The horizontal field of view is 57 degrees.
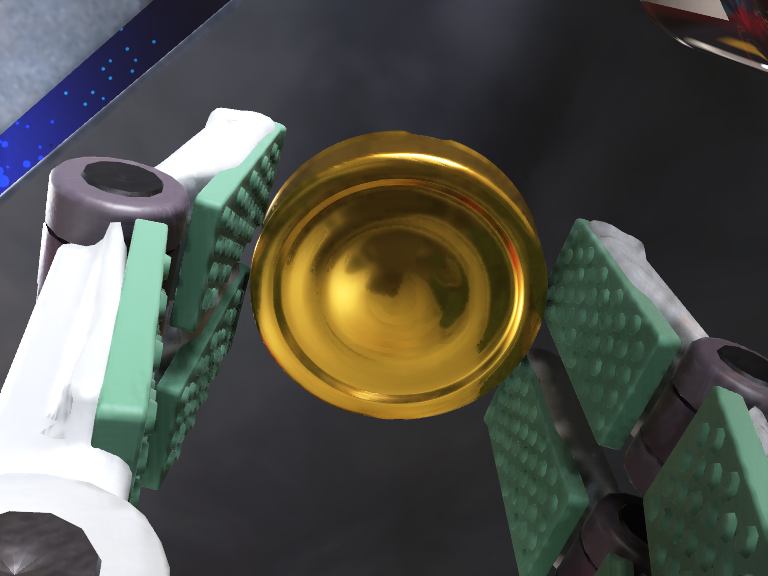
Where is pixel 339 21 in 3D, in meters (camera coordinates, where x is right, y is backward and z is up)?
(-0.011, -0.167, 0.064)

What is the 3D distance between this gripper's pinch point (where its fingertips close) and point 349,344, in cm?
1.5

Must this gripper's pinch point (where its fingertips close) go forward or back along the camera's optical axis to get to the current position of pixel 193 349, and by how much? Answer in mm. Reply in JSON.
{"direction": "back", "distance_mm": 18}

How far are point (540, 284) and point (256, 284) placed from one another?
5.4 cm

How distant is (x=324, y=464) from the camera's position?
227mm

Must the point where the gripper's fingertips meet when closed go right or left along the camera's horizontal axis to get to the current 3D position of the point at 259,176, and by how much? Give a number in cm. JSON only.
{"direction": "left", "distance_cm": 2.2}

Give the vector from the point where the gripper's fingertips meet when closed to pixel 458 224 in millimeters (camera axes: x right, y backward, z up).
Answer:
(12, 0, 18)

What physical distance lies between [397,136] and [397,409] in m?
0.055

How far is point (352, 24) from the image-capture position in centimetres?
16.8

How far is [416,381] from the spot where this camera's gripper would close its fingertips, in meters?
0.020

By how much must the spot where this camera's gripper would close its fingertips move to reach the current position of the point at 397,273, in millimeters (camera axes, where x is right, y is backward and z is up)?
(1, -4, 9)

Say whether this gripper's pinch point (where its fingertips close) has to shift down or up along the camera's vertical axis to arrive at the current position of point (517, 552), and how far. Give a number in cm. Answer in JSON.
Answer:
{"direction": "down", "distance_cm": 3.9}

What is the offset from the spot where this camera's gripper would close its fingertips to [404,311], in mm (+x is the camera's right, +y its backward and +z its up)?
(2, -7, 2)

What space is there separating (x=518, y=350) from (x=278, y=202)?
55mm

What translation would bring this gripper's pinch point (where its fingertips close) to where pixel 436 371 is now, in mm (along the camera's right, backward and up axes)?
(9, -14, -11)

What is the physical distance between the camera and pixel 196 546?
0.244 meters

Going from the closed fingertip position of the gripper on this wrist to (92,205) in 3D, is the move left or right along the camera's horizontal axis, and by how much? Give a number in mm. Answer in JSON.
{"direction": "left", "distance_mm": 34}

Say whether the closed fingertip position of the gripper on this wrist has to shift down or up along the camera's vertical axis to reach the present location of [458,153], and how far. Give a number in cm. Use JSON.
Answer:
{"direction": "up", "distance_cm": 3.1}

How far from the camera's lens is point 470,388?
0.469 ft

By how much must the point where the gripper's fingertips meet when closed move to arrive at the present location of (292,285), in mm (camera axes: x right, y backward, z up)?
(-19, -6, 7)
